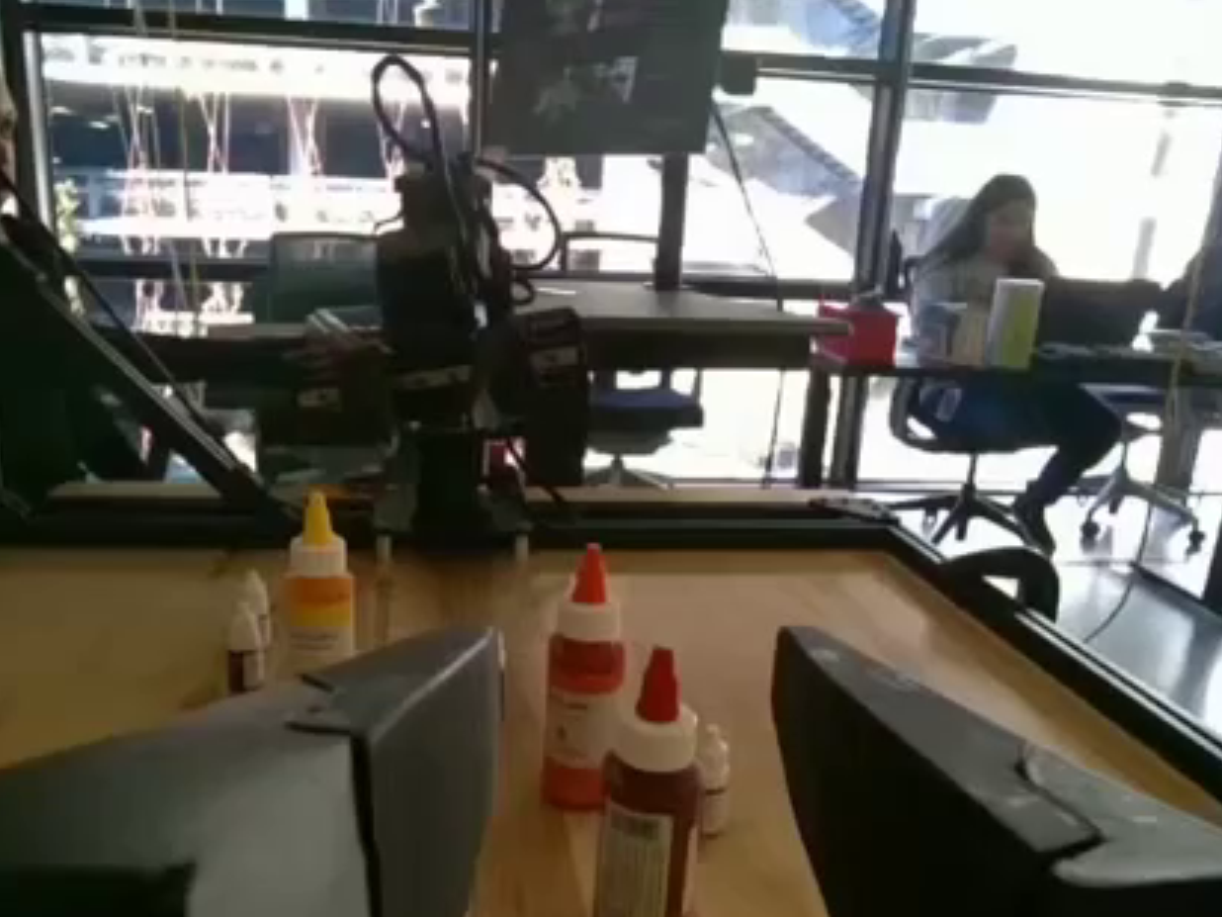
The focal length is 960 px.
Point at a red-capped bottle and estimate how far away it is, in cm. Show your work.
Location: (582, 648)
Edges: (578, 809), (592, 548)
Apparent size = √((592 − 578)² + (809 − 548)²) = 261 px
Physical size ≈ 11.9 cm
Distance from the camera = focal length × physical size / apparent size = 960 × 11.9 / 261 = 43.8 cm
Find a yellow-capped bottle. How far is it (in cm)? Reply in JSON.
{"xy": [318, 586], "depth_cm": 47.8}
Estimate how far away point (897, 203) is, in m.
3.566
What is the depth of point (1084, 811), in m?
0.064
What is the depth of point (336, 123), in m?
3.396
